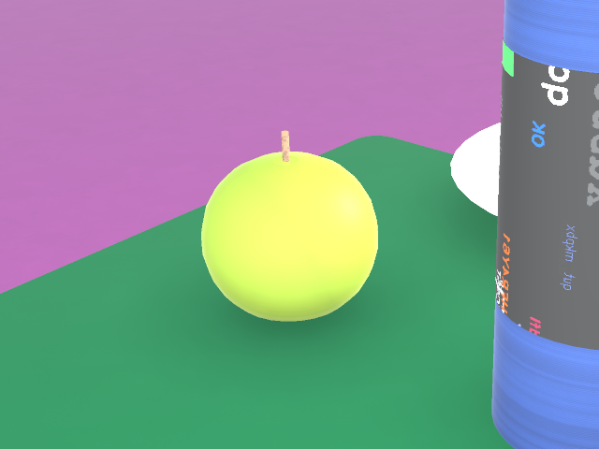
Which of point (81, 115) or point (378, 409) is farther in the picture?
point (81, 115)

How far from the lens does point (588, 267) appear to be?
313mm

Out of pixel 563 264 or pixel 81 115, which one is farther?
pixel 81 115

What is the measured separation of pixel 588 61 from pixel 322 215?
124mm

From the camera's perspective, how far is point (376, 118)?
8.893 ft

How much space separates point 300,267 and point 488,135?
0.163m

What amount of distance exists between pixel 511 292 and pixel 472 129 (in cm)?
232.1

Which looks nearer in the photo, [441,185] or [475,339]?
[475,339]

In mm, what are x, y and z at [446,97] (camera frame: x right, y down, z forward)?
(338, -290, 2818)

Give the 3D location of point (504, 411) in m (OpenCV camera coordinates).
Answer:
(0.059, 0.053, 0.352)

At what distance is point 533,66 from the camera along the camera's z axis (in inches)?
11.91

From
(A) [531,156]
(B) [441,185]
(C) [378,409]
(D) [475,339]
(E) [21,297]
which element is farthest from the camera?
(B) [441,185]

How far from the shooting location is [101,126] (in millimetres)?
2729

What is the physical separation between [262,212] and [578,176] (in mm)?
121

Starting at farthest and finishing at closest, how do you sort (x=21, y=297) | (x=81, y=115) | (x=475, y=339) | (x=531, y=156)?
(x=81, y=115), (x=21, y=297), (x=475, y=339), (x=531, y=156)

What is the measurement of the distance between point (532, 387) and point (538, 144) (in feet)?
0.233

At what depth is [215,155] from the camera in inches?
100.08

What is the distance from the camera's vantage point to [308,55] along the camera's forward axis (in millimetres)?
3159

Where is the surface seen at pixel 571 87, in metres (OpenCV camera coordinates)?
(0.065, -0.033, 0.296)

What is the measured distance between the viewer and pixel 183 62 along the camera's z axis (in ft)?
10.330

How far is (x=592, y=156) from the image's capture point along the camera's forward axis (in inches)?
11.82

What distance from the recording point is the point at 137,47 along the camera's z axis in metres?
3.289

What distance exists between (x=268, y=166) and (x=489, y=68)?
2.663 m
